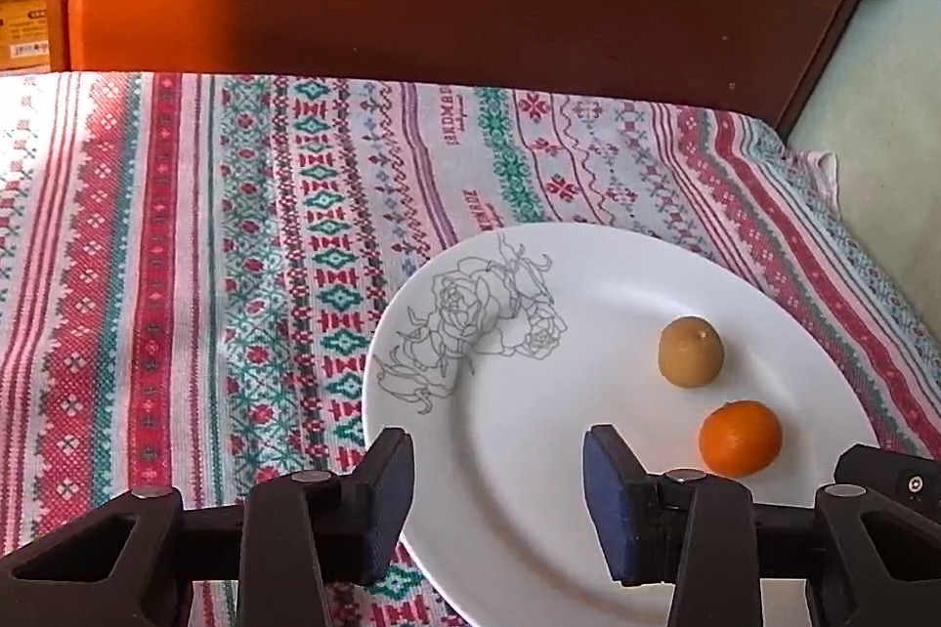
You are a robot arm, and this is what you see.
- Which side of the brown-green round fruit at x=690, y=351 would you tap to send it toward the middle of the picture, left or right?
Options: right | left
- right
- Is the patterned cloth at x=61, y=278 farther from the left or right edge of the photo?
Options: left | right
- right
